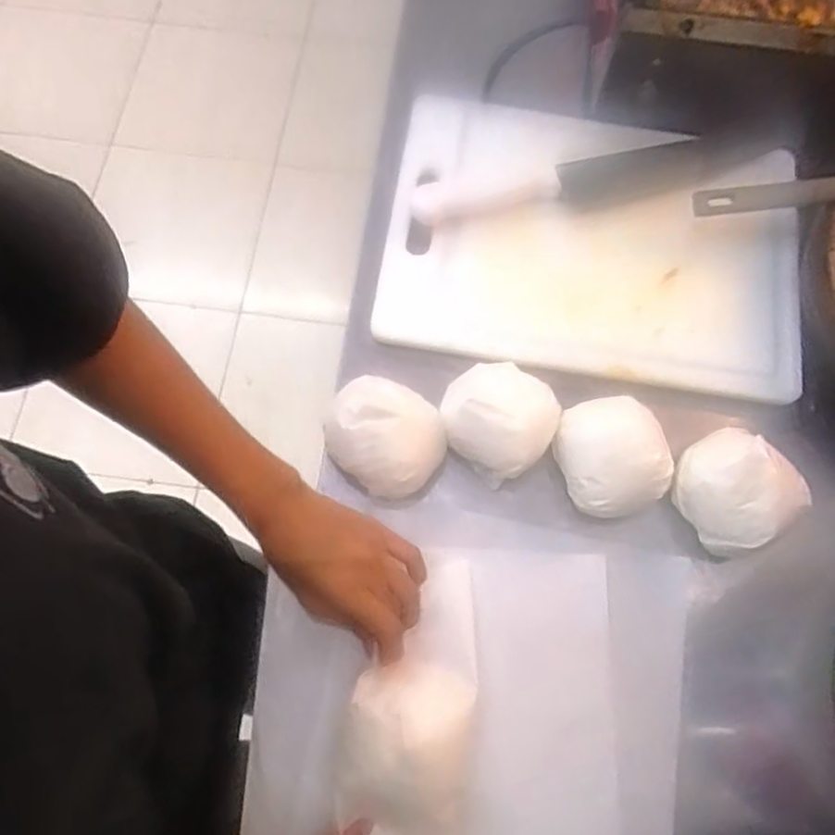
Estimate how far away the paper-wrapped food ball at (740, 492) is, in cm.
49.3
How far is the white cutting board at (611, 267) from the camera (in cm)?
55.3
